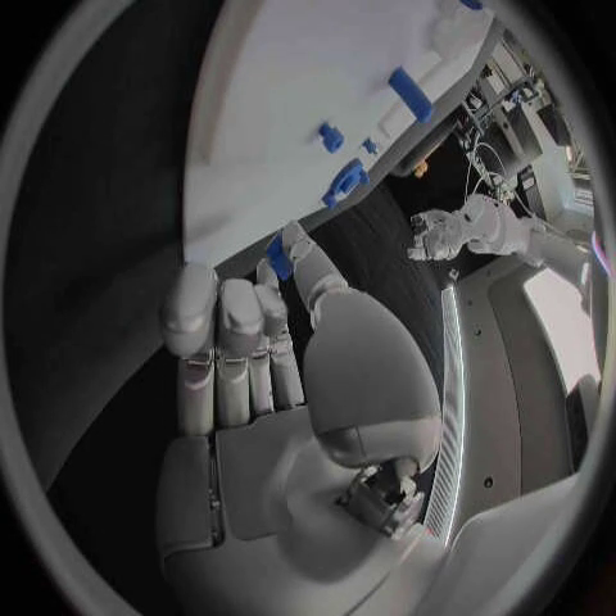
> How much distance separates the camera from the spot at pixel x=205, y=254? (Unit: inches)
5.3 in
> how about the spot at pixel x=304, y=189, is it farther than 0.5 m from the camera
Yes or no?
no
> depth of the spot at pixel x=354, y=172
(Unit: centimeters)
21.6 cm
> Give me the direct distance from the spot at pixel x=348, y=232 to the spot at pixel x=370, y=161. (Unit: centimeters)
86.3 cm
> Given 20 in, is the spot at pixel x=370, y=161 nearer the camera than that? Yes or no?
yes
